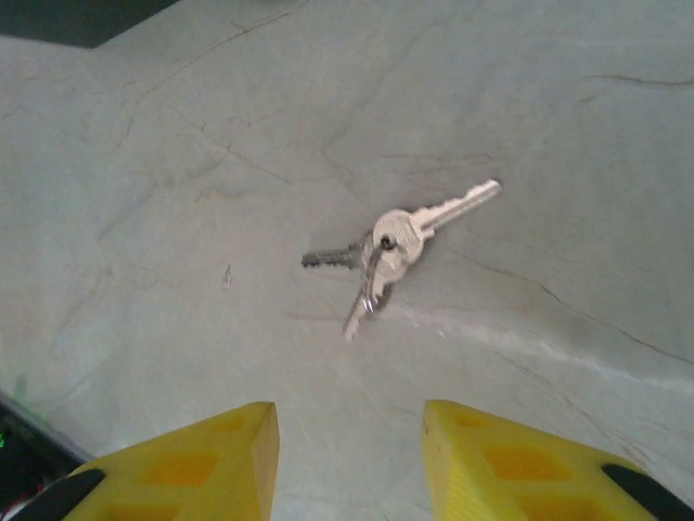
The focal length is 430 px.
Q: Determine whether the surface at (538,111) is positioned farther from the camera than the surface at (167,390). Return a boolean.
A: false
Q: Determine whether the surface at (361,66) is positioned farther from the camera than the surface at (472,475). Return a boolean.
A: true
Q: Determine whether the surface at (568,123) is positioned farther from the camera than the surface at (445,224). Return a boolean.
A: false
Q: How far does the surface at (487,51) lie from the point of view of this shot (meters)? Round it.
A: 0.10
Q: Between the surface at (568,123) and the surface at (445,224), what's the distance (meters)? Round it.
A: 0.04
